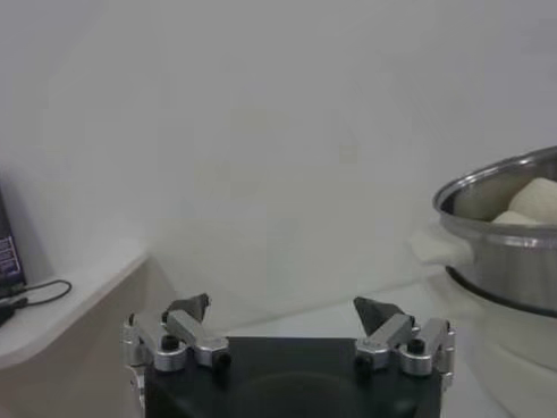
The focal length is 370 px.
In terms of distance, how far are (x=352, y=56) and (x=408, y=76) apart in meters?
0.104

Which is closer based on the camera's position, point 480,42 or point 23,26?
point 480,42

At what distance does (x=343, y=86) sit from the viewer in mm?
660

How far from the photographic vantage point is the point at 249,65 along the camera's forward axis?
0.666 meters

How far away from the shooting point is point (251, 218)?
28.21 inches

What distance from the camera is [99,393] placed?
81.1 centimetres

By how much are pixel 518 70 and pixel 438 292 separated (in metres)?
0.445

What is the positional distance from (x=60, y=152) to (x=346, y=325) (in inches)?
24.93

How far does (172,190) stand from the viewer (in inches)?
28.29

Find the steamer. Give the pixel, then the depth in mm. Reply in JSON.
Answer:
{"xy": [550, 243], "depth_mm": 274}

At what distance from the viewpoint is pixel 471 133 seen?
0.654 meters

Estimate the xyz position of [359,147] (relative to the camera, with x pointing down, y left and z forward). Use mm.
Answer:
(-111, -145, 677)

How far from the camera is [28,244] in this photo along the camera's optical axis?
0.761 metres

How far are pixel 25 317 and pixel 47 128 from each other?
380mm

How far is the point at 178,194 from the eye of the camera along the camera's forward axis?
71.9cm

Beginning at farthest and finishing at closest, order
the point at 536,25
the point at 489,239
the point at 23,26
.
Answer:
1. the point at 23,26
2. the point at 536,25
3. the point at 489,239

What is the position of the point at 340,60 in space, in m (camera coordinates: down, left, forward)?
(-0.257, -0.108, 0.652)

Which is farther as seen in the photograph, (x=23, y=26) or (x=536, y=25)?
(x=23, y=26)
